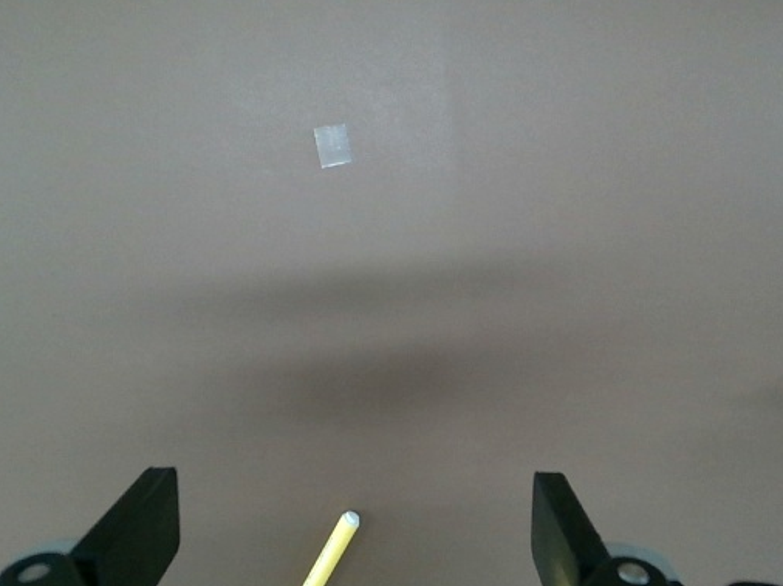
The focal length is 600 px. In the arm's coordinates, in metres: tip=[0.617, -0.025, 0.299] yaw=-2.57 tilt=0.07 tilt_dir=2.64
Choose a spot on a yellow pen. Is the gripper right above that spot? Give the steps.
Yellow pen: pixel (344, 532)
Where the gripper would land: (368, 279)
Error right in the image ≈ -0.026 m
Error up in the image ≈ -0.205 m
Image right, in the arm's axes = (cos(yaw), sin(yaw)) = (cos(-2.57), sin(-2.57)) = (-0.841, -0.541)
Image up, in the arm's axes = (-sin(yaw), cos(yaw)) = (0.541, -0.841)
Move = error right * image right + error up * image up = -0.026 * (-0.841, -0.541) + (-0.205) * (0.541, -0.841) = (-0.089, 0.186) m
New position = tip + move = (0.617, -0.025) + (-0.089, 0.186) = (0.528, 0.161) m
Length of the move = sqrt((-0.089)^2 + 0.186^2) = 0.206 m
Lined up (within 0.02 m)? 0.206 >= 0.02, so no
